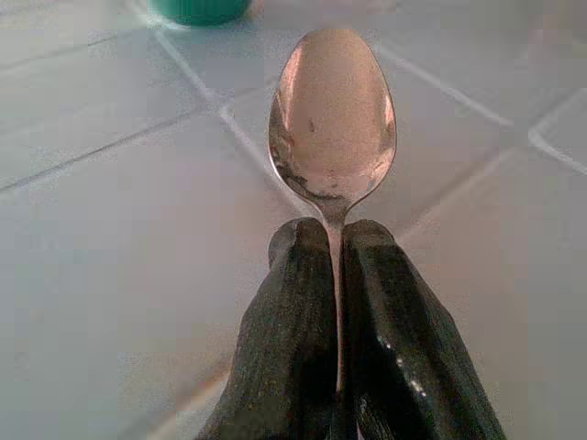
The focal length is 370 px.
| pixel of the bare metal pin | Not in this picture |
| the spot at (548, 195) distance from viewpoint | 5.5 inches |
| camera-nearest of the spot at (462, 73) and the spot at (94, 266) | The spot at (94, 266) |
| spoon visible | Yep |
